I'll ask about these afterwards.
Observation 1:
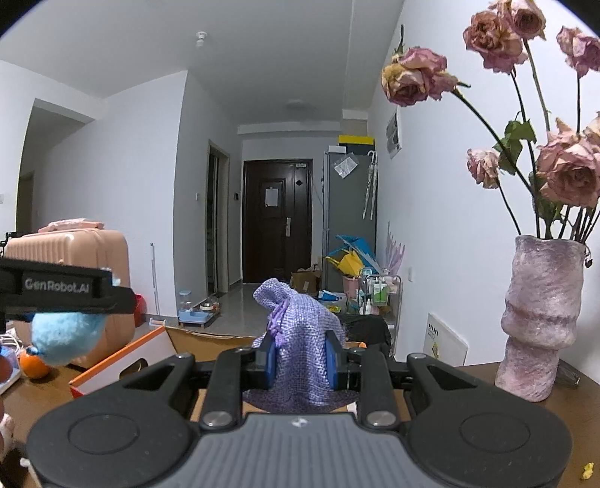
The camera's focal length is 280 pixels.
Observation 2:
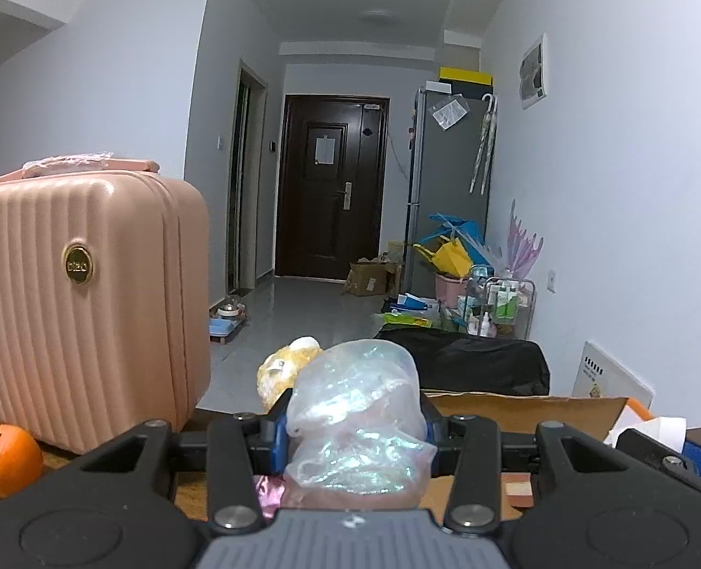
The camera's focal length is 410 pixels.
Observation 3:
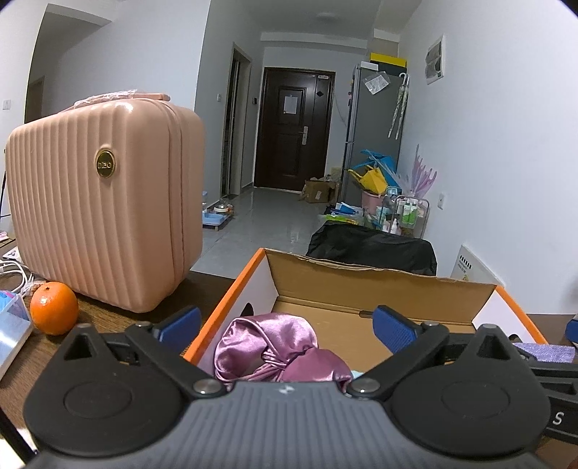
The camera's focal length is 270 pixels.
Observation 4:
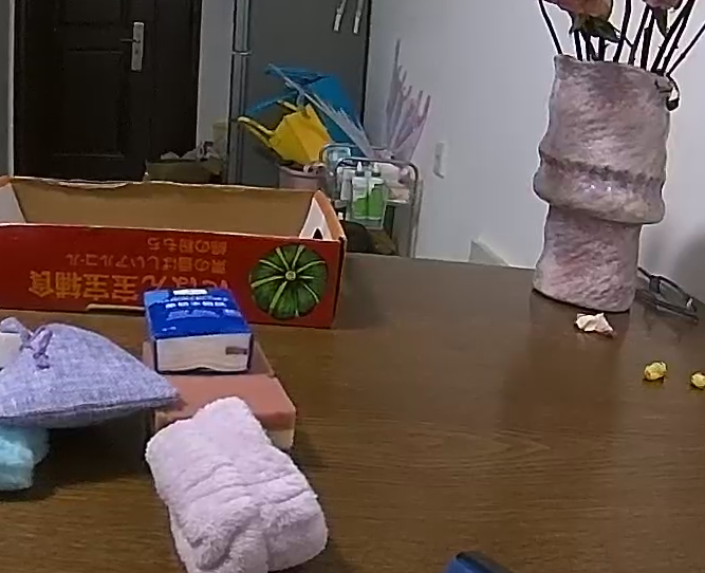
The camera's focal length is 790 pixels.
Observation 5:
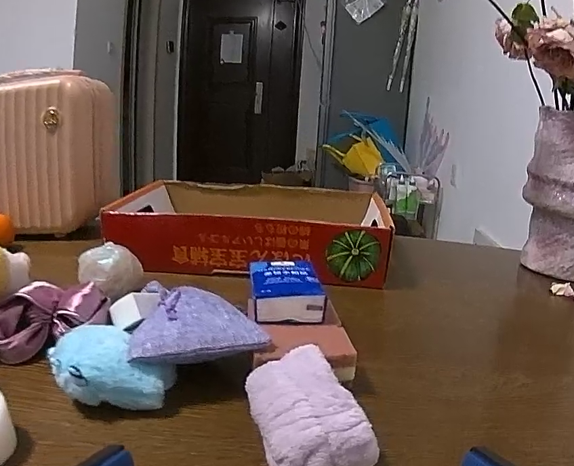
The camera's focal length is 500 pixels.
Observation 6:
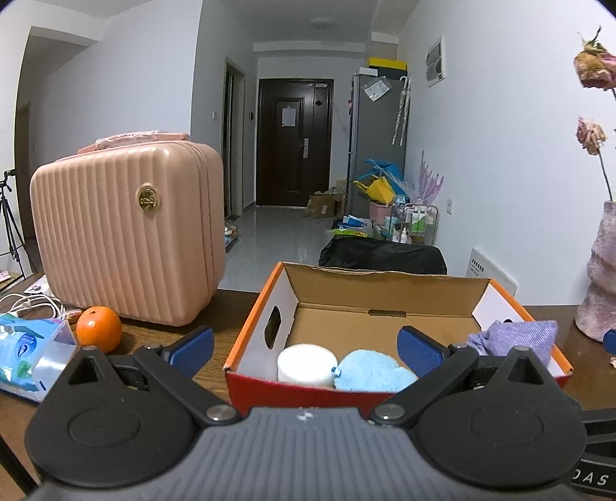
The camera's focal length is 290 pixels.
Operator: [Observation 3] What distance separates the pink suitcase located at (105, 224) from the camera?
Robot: 0.7 feet
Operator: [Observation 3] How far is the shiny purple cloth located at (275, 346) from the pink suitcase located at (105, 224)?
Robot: 0.6 feet
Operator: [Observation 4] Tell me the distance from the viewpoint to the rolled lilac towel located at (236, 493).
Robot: 0.9 feet
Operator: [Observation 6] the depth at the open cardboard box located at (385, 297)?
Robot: 1.3 feet
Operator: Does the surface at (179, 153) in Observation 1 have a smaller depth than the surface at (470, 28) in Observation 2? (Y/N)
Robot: Y
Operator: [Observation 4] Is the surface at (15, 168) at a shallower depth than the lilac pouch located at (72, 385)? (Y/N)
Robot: N
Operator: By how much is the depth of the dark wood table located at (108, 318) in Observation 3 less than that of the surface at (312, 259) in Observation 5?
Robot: 0.9 feet
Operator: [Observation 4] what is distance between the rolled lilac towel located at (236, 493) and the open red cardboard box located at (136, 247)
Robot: 1.1 feet
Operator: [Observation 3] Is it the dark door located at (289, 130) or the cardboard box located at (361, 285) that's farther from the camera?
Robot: The dark door
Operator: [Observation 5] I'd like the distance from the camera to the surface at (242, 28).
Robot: 15.3 feet
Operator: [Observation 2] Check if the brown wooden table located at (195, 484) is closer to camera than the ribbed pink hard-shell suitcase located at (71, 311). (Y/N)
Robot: N
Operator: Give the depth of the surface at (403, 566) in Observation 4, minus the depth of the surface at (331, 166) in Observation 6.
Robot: -13.3 feet
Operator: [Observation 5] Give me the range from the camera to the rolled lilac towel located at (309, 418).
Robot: 0.8 feet
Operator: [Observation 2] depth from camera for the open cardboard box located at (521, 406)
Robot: 1.1 feet
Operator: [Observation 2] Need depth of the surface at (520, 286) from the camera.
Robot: 5.7 feet
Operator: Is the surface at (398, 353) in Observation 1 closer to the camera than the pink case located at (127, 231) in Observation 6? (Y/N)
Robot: N
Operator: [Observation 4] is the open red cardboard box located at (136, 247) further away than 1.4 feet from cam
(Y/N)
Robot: Y
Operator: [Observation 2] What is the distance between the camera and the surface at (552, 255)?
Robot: 5.2 feet
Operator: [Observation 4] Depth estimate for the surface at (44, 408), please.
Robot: 1.1 feet
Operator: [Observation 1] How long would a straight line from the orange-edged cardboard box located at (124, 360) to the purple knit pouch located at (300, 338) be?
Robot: 1.0 feet
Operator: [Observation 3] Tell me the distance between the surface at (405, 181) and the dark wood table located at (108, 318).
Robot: 7.9 feet
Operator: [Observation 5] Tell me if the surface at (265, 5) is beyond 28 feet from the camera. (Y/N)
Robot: N
